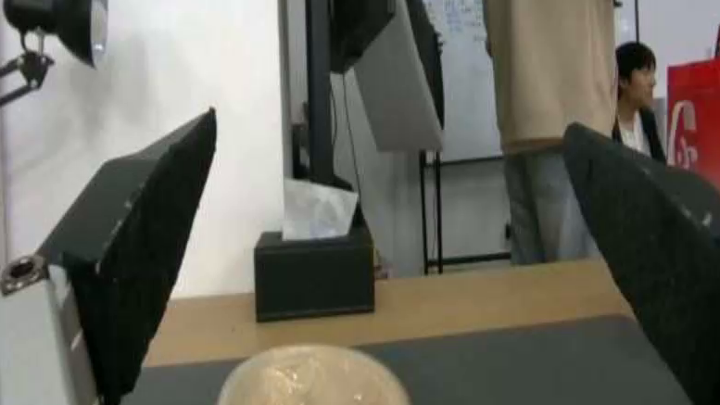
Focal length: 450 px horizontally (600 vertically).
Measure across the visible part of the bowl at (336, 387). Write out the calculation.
Real span: about 15.8 cm
Opposite edges: (221, 387), (404, 387)
Span in pixels = 404 - 221 = 183 px
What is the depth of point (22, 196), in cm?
85.9
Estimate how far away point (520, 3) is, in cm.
138.8
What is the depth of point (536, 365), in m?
0.55
